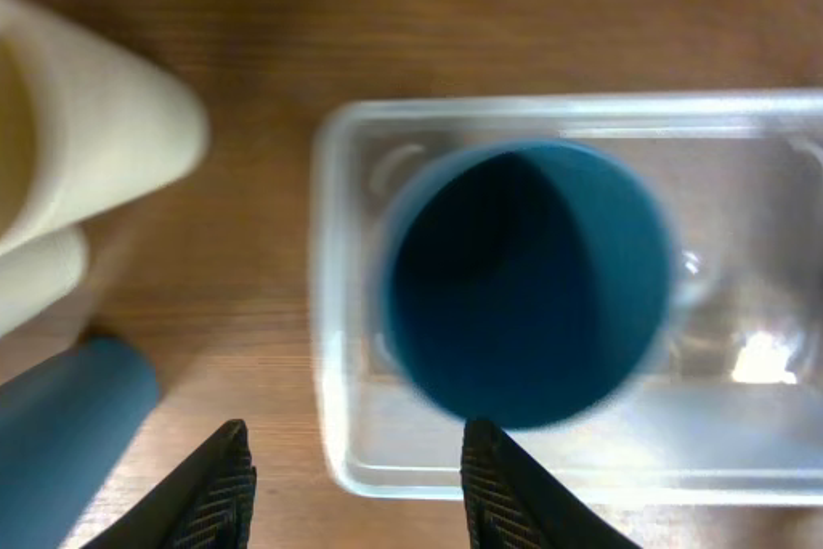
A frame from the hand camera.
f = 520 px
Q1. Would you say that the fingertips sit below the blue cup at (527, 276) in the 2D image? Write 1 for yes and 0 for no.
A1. 1.

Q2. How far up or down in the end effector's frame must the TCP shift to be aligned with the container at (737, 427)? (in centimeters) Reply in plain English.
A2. The gripper's vertical error to the container at (737, 427), expressed in its own frame, is 14.3cm down.

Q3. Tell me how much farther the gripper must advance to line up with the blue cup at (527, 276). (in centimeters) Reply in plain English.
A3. The blue cup at (527, 276) lies ahead of the gripper tips, along the gripper axis, by 16.5cm.

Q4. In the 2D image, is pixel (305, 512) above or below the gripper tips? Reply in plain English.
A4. In the 2D image, pixel (305, 512) is below the gripper tips.

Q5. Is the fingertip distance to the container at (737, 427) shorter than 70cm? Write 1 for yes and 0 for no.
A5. 1

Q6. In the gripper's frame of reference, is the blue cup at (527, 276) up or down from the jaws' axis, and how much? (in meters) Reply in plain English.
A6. In the gripper's own frame, the vertical correction needed to align with the blue cup at (527, 276) is 0.052m down.

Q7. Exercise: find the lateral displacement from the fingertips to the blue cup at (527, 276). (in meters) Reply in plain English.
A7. To be in line with the blue cup at (527, 276), the fingertips should slide 0.085m right.

